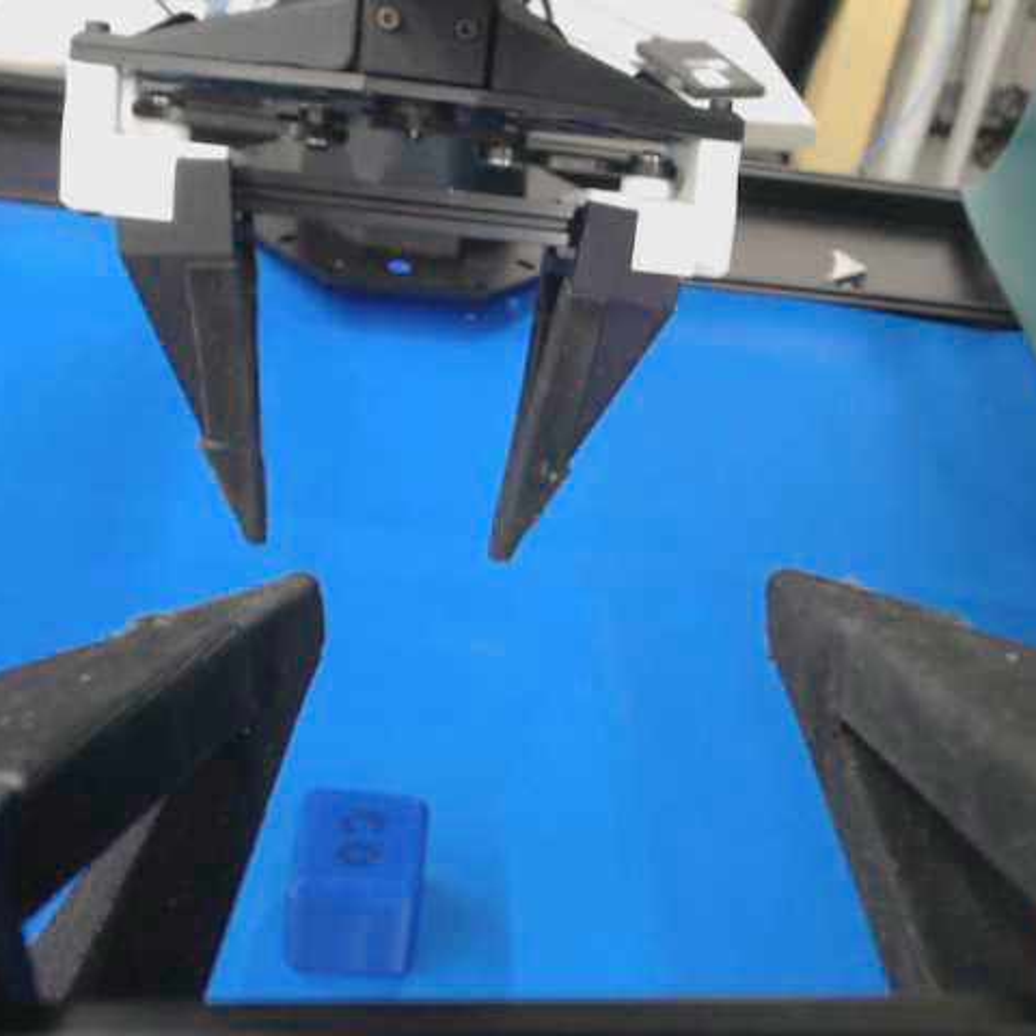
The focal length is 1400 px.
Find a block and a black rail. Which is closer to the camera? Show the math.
Block: pixel (357, 877), depth ≈ 39.5 cm
Black rail: pixel (898, 214), depth ≈ 94.4 cm
Depths: 39.5 < 94.4
Answer: block
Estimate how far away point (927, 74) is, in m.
2.94
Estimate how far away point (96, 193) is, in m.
0.24
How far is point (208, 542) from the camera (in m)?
0.57
